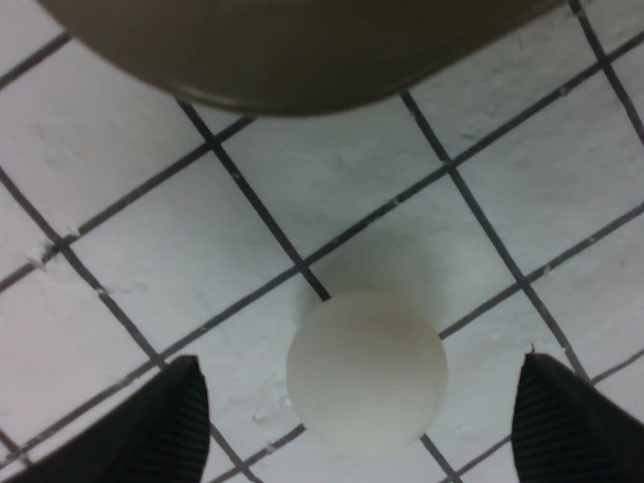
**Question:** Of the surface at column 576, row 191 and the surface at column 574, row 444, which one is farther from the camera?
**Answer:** The surface at column 576, row 191

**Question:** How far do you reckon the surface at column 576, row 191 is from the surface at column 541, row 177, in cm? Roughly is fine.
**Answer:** About 1 cm

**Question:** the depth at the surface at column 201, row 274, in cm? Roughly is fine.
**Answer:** About 16 cm

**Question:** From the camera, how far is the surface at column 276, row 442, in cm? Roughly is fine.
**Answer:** About 17 cm

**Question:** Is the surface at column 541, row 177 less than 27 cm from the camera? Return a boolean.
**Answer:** True

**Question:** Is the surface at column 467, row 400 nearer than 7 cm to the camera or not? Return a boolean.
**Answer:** False

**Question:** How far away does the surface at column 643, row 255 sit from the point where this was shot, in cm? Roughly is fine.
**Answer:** About 16 cm

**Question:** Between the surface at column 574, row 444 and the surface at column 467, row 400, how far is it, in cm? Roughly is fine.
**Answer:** About 8 cm

